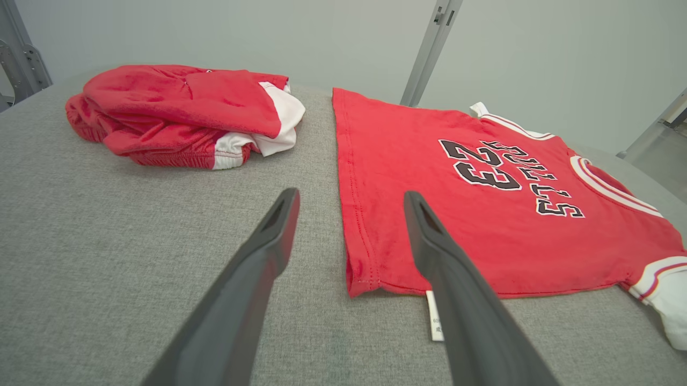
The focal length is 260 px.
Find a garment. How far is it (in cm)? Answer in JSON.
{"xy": [175, 116], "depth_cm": 18.9}
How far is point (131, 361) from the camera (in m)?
0.12
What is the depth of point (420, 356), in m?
0.16
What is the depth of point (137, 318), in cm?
13.8
